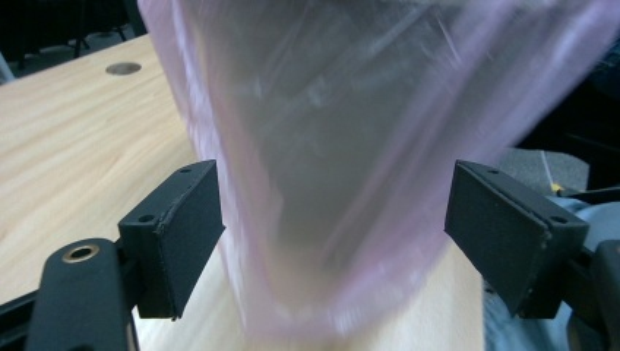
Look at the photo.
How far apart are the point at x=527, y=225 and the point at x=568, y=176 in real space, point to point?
About 170.3 cm apart.
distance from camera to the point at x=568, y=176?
Roughly 138.1 cm from the viewpoint.
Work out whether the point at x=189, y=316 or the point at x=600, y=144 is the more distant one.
The point at x=600, y=144.
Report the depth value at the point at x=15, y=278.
Approximately 21.8 cm.
